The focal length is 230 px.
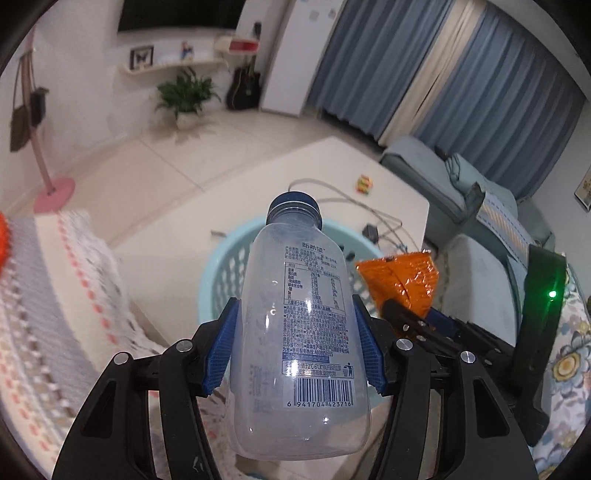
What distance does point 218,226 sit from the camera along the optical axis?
0.569 meters

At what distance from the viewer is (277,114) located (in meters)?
2.168

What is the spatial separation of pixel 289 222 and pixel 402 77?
245.4cm

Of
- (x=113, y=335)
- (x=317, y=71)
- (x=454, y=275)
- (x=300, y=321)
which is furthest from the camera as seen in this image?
(x=317, y=71)

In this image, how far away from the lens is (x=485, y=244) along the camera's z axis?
972 mm

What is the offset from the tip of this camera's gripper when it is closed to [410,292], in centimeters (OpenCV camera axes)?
(10.0, 0.7, 4.5)

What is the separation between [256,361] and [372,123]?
2.562 meters

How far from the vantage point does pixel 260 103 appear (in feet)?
6.763

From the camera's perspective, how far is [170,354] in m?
0.067

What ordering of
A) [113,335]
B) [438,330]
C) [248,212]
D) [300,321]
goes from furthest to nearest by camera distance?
[248,212]
[438,330]
[113,335]
[300,321]

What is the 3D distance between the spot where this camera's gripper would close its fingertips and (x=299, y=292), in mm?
34

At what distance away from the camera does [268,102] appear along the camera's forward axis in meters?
2.038

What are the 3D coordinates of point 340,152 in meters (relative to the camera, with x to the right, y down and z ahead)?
(0.229, -0.468, 1.068)

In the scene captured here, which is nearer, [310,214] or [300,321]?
[300,321]

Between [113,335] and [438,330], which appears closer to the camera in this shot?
[113,335]

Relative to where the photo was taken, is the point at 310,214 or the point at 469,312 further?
the point at 469,312

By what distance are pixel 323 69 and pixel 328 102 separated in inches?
16.12

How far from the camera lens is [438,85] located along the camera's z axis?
1.462m

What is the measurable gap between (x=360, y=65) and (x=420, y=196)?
1.758 meters

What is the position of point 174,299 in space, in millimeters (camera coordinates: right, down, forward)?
(-253, 115, 418)

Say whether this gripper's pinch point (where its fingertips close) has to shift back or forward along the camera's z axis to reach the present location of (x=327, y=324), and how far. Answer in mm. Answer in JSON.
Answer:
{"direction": "back", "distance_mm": 39}

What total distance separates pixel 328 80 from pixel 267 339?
269.0 centimetres

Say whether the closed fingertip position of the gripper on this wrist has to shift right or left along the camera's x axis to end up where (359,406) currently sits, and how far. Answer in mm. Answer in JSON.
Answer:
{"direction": "right", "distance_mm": 25}

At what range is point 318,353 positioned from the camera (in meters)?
0.080

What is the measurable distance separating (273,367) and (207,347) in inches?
1.05

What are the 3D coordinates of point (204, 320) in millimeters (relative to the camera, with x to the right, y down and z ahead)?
(-81, 68, 184)

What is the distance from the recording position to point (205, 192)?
63.2cm
